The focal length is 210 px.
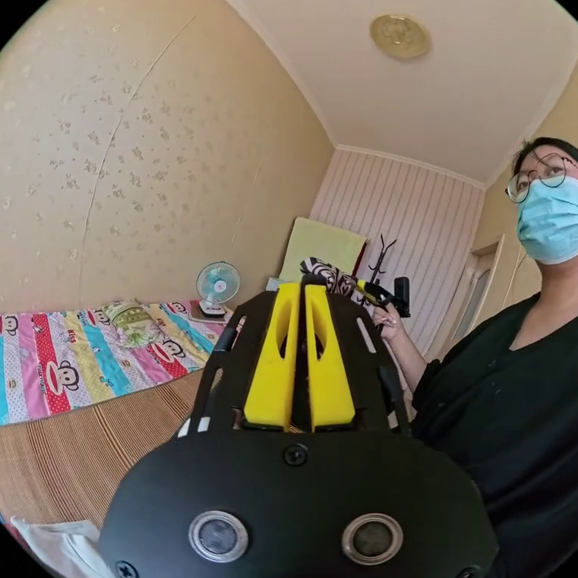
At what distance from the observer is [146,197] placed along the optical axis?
4.061 feet

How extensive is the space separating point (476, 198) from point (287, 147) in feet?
8.595

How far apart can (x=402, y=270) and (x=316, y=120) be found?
2332 mm

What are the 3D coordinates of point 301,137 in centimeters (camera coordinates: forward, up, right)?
(225.2, 187.9, 12.7)

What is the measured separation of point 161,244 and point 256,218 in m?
1.113

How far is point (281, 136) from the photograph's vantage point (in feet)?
6.556

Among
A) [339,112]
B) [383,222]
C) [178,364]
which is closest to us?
[178,364]

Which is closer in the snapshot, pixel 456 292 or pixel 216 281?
pixel 216 281

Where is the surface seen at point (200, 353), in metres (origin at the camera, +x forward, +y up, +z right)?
(1.294, -0.415, -0.576)

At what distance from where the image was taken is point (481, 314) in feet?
4.699

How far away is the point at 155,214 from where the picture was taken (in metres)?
1.351

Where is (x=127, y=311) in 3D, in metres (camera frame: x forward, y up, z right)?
(1.233, -0.155, -1.116)

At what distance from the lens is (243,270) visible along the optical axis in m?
2.457

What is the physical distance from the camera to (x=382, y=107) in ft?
5.522

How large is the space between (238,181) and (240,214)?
1.133 feet

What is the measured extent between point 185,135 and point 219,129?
1.038 feet

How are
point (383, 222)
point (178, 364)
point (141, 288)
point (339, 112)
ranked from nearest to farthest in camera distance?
1. point (178, 364)
2. point (141, 288)
3. point (339, 112)
4. point (383, 222)

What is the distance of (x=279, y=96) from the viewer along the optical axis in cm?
166.4

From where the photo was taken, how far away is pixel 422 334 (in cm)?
244.5

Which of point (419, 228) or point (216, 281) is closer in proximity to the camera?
point (216, 281)

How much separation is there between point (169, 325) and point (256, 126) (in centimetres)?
190.7

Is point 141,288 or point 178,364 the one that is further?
point 141,288

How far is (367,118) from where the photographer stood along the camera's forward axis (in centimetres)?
197.7
